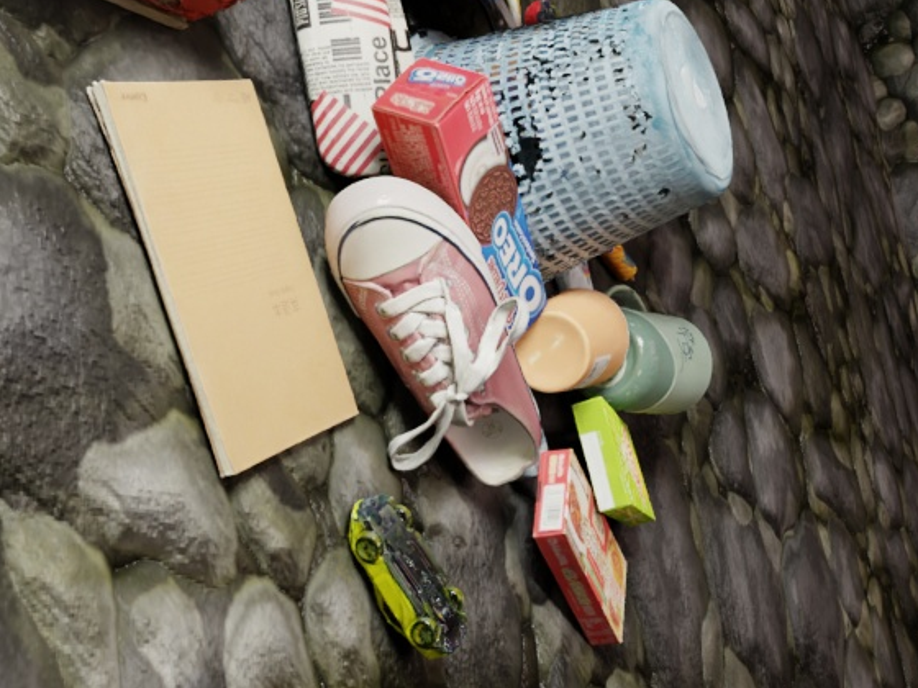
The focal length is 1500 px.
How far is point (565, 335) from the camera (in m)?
1.076
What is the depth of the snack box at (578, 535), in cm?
110.6
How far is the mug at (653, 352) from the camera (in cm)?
122.8
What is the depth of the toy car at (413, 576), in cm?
88.7
